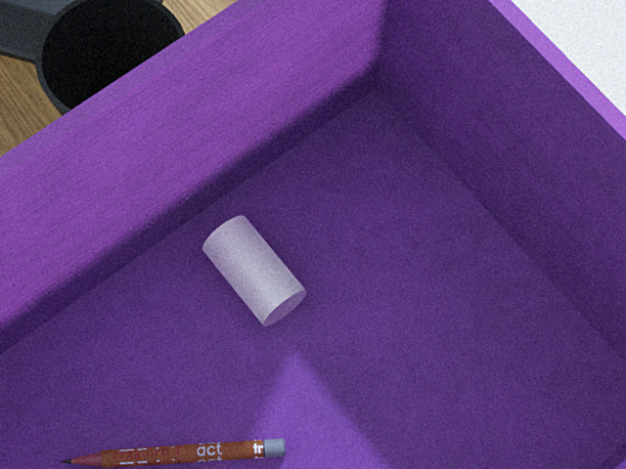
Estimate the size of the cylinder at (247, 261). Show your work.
Physical size ≈ 5.9 cm
Endpoints: (220, 227), (288, 312)
Apparent size = sqrt((288 - 220)^2 + (312 - 227)^2) = 109 px
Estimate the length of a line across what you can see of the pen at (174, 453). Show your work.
Physical size ≈ 11.6 cm
Endpoints: (62, 461), (285, 447)
Apparent size = sqrt((285 - 62)^2 + (461 - 447)^2) = 223 px
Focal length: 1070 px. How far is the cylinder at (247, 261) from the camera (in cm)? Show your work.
Depth = focal length * physical size / apparent size = 1070 * 5.9 / 109 = 57.9 cm
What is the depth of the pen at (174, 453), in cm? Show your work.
Depth = focal length * physical size / apparent size = 1070 * 11.6 / 223 = 55.7 cm
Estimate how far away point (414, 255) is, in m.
0.599
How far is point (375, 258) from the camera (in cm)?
59.8
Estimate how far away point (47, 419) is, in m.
0.564
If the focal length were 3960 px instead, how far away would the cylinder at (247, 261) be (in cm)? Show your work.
Depth = focal length * physical size / apparent size = 3960 * 5.9 / 109 = 214.3 cm
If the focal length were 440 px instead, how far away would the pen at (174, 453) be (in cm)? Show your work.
Depth = focal length * physical size / apparent size = 440 * 11.6 / 223 = 22.9 cm
